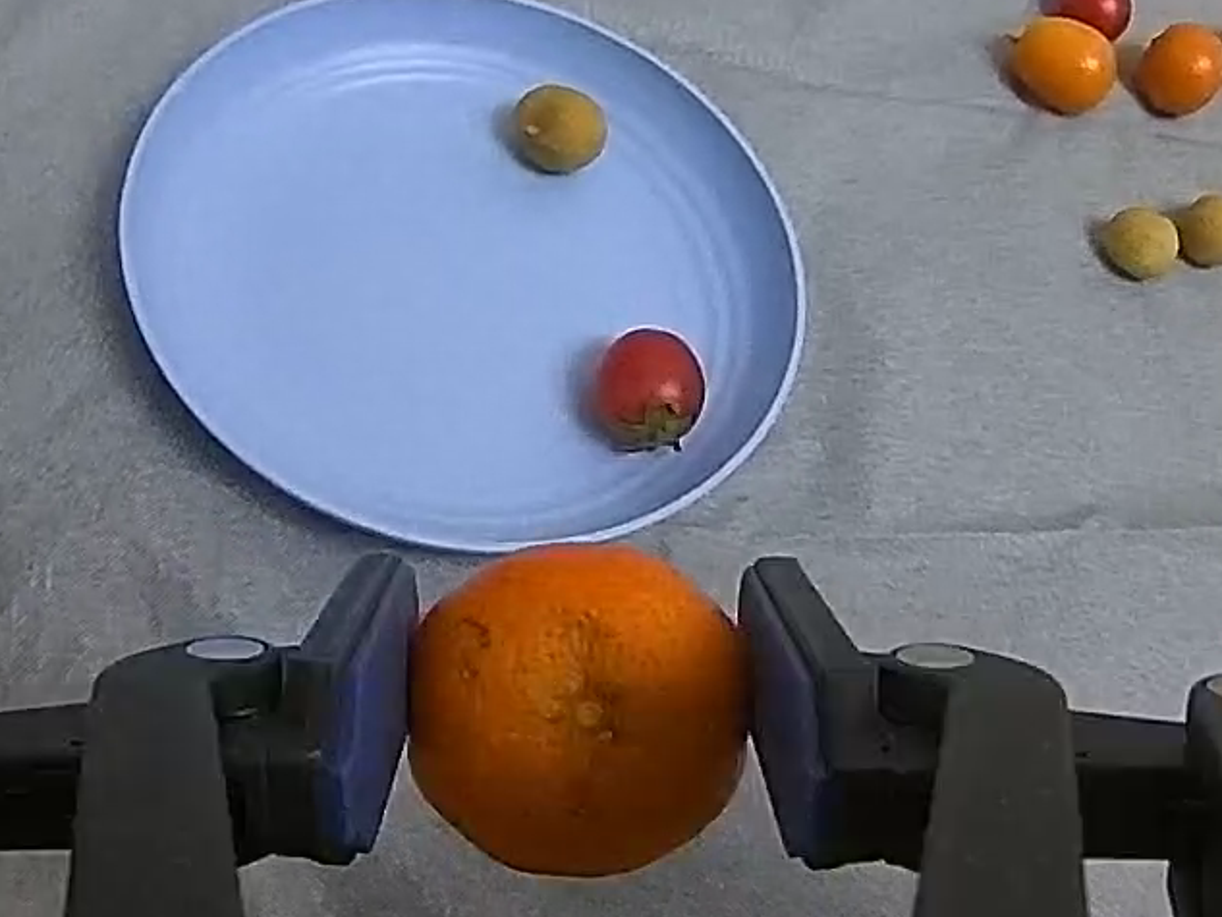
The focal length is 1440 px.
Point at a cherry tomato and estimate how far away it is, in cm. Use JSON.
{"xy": [647, 387], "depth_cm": 37.7}
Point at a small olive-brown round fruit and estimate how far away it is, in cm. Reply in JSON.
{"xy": [558, 126], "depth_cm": 42.8}
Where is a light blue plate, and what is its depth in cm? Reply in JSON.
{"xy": [319, 304], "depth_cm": 38.9}
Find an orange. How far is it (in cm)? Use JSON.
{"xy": [574, 711], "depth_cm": 12.7}
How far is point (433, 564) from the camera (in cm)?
35.2
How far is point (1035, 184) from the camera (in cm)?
49.3
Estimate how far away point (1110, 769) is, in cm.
9.3
